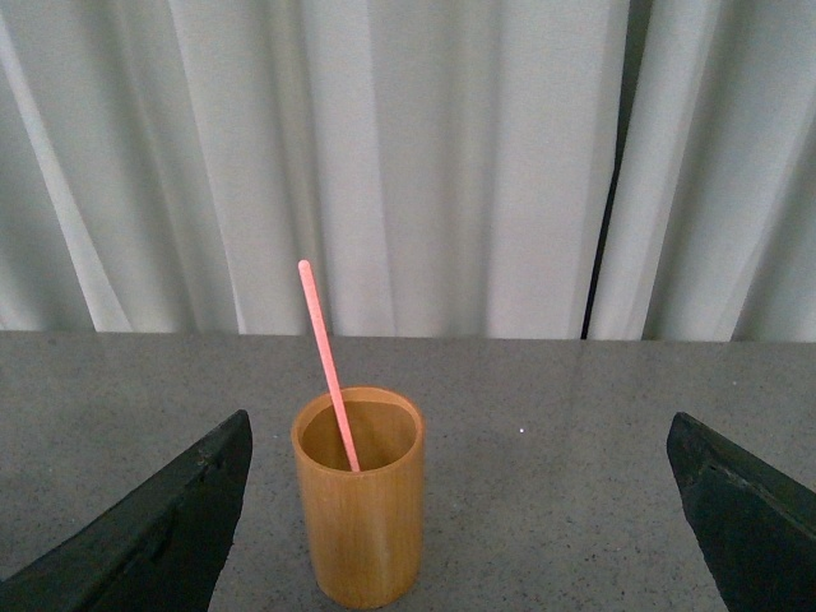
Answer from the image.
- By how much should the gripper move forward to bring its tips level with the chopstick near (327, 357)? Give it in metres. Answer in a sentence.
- The gripper's remaining advance to be level with the chopstick near (327, 357) is 0.195 m.
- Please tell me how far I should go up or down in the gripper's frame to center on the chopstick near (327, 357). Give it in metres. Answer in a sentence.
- The TCP, moving up or down in the tool frame to center on the chopstick near (327, 357), needs to go 0.120 m down.
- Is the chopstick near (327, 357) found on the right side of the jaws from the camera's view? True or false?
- False.
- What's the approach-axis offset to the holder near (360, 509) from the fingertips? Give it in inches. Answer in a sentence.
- Looking down the gripper's axis, the fingertips are behind the holder near (360, 509) by 4.6 in.
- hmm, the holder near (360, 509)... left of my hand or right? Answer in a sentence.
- In the photo, the holder near (360, 509) is found to the left of the gripper.
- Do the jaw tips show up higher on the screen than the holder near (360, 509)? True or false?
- True.
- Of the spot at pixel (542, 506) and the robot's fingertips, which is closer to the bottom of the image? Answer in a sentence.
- The spot at pixel (542, 506) is nearer the bottom of the image than the robot's fingertips.
